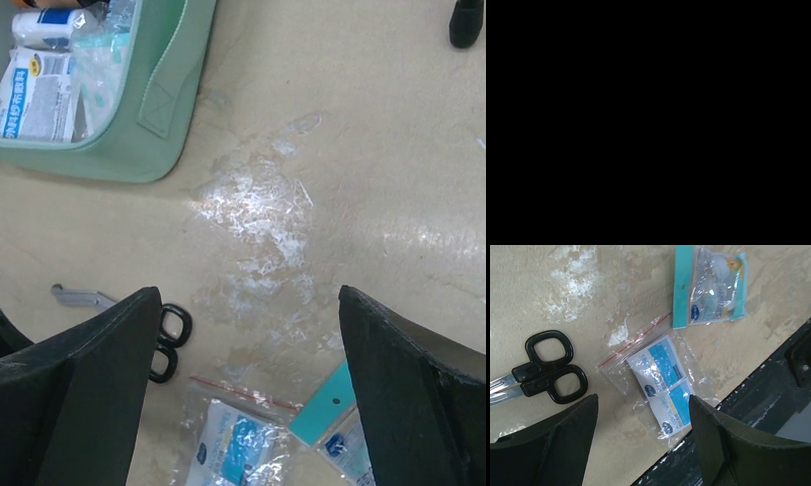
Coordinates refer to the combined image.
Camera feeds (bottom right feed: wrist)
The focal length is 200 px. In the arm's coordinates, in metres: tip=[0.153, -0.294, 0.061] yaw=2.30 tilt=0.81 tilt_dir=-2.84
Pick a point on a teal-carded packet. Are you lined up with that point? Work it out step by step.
Teal-carded packet: pixel (711, 285)
Going straight down, the gripper lands at: (625, 386)
Gap right in the picture ≈ 0.088 m
Gap up in the picture ≈ 0.101 m
Picture right, in the arm's axes = (cos(yaw), sin(yaw)) = (cos(2.30), sin(2.30)) = (-0.666, 0.746)
Picture up, in the arm's axes = (-sin(yaw), cos(yaw)) = (-0.746, -0.666)
Move = gap right × picture right + gap up × picture up = 0.088 × (-0.666, 0.746) + 0.101 × (-0.746, -0.666) = (-0.134, -0.002) m
New position = tip + move = (0.153, -0.294) + (-0.134, -0.002) = (0.019, -0.296) m
Distance to move = √((-0.134)² + (-0.002)²) = 0.134 m
Lined up (within 0.02 m)? 0.134 ≥ 0.02, so no
